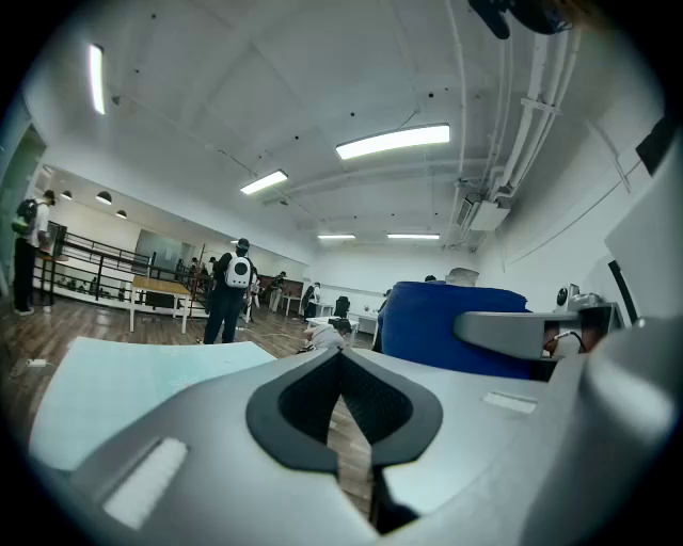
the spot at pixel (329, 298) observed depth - 586.6 centimeters.
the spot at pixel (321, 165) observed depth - 275.6 centimeters.
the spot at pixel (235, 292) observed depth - 208.9 centimeters.
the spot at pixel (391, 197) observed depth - 318.3 centimeters.
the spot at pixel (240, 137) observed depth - 212.2 centimeters.
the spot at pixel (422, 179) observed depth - 229.6 centimeters.
